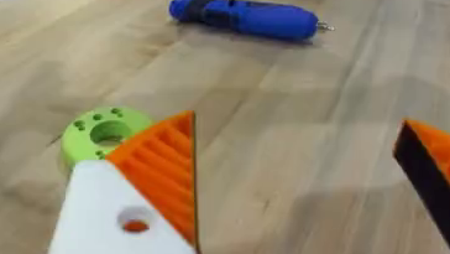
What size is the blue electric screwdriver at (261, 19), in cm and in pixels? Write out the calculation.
Physical size: about 23.4 cm
Opposite edges: (169, 10), (331, 27)
Apparent size = sqrt((331 - 169)^2 + (27 - 10)^2) = 163 px
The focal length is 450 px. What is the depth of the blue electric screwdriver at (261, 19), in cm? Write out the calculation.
Depth = focal length * physical size / apparent size = 450 * 23.4 / 163 = 64.6 cm
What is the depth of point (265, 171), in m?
0.41
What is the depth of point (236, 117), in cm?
47.7
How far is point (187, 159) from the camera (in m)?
0.17
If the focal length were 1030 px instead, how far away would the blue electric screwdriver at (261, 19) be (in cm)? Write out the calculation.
Depth = focal length * physical size / apparent size = 1030 * 23.4 / 163 = 147.9 cm
